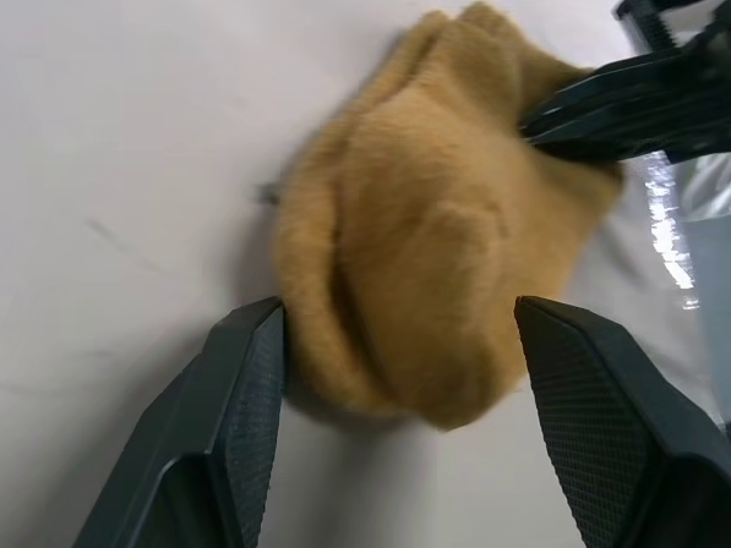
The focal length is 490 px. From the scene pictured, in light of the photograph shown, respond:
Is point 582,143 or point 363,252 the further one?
point 582,143

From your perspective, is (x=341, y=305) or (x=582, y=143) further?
(x=582, y=143)

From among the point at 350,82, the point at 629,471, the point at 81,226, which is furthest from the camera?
the point at 350,82

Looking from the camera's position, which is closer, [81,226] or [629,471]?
[629,471]

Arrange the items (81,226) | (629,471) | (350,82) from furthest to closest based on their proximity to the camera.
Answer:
(350,82), (81,226), (629,471)

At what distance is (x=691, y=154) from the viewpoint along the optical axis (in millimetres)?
189

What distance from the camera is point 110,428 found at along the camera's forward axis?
0.07 metres

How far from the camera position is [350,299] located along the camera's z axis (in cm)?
9.9

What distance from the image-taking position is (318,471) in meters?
0.09

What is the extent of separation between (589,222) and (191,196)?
0.465ft

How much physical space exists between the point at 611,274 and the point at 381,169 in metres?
0.13

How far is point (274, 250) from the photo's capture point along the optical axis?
98 millimetres

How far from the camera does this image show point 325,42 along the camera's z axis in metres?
0.14

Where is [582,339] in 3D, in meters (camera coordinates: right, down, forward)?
(0.034, 0.010, 0.076)

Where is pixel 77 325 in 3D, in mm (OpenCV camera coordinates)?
(-48, 9, 80)

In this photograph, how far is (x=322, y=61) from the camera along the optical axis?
136mm

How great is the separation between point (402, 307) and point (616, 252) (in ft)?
0.46

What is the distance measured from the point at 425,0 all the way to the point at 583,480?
180mm

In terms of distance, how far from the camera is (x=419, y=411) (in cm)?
9.8

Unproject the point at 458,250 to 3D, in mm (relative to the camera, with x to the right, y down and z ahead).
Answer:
(17, -4, 90)

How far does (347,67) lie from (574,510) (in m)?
0.12

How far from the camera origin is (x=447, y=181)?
97mm
